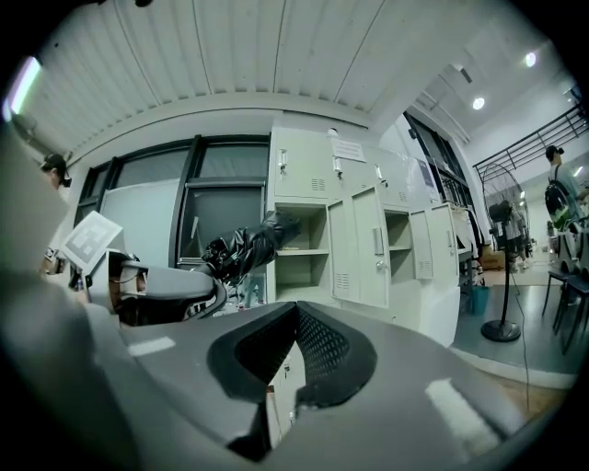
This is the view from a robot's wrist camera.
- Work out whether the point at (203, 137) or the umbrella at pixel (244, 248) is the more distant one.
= point at (203, 137)
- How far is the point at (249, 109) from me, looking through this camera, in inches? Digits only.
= 45.2
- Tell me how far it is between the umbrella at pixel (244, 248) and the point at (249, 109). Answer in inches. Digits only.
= 66.3
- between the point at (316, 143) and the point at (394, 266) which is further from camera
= point at (394, 266)
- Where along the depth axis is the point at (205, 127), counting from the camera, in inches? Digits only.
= 48.7
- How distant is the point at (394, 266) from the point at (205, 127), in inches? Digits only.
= 91.3
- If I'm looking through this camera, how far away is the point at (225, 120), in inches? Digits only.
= 48.2
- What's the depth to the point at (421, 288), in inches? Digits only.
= 25.8
